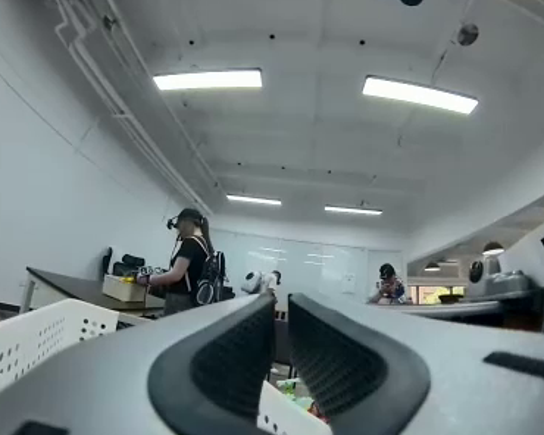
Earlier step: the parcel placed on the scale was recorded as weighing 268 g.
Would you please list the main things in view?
In view are a gripper, white perforated baskets, a dark-topped table with a box on it, people wearing headgear, a whiteboard and ceiling lights.
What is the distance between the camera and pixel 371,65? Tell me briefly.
The camera is 2.16 meters from pixel 371,65.
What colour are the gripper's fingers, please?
The gripper's fingers are black.
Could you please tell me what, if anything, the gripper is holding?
The gripper does not appear to be holding anything.
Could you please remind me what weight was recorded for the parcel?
268 g
